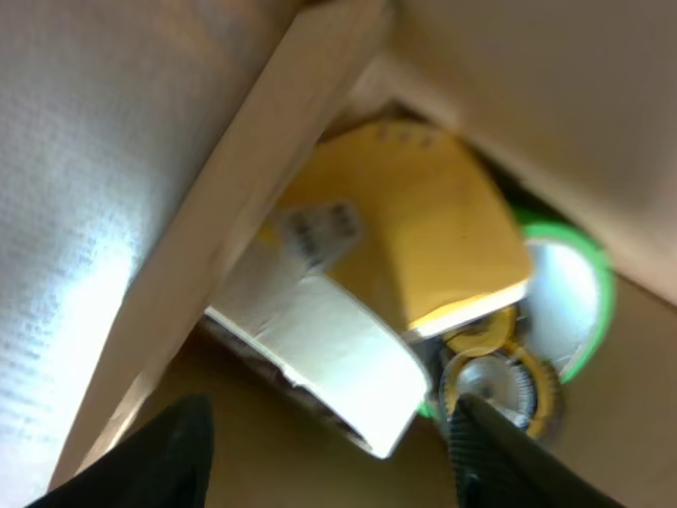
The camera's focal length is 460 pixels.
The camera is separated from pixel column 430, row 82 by 16.6 cm.
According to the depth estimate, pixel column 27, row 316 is 18.1 cm from the camera.
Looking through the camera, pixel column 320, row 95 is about 9.6 cm away.
